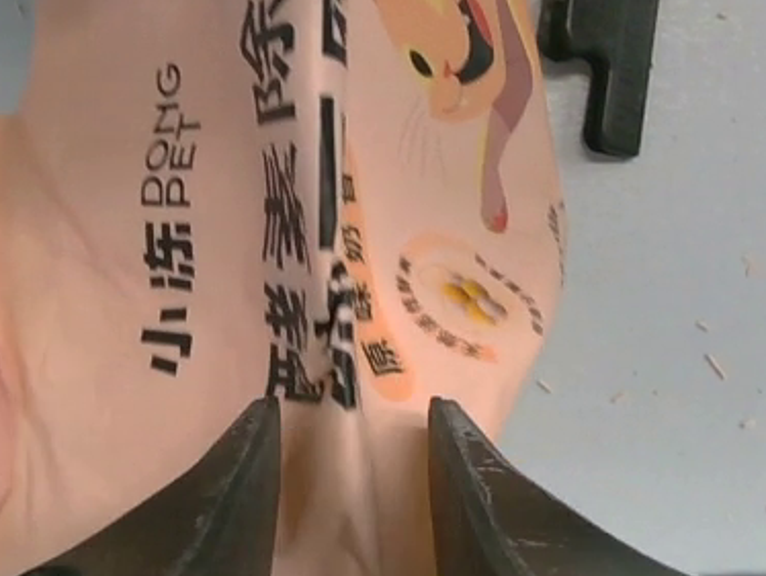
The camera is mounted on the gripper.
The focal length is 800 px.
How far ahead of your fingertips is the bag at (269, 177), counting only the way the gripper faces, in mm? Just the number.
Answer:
19
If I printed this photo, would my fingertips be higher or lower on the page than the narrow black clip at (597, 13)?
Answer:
lower
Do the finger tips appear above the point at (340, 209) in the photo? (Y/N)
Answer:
N
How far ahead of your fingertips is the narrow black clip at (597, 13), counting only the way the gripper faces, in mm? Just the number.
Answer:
173
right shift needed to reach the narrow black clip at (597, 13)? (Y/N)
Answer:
Y
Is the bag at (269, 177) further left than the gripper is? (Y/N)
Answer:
Y
